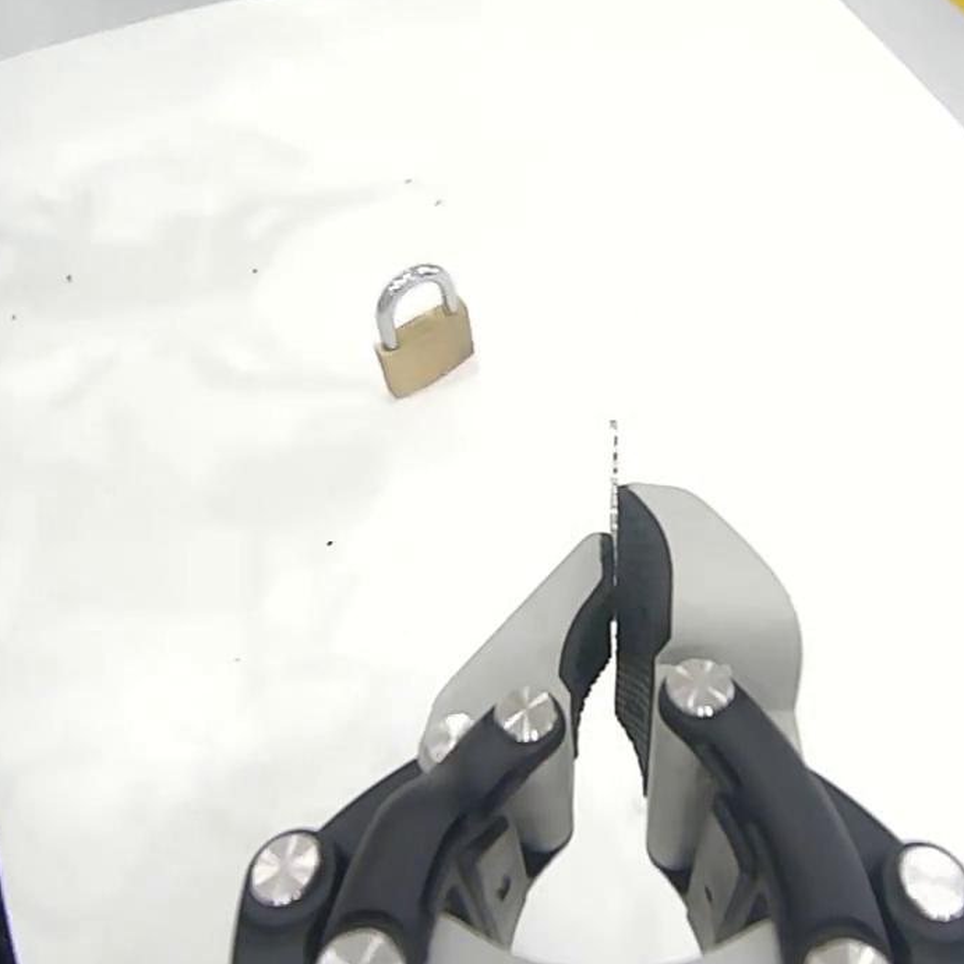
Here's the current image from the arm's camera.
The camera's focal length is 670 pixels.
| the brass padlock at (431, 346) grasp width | 4 centimetres. |
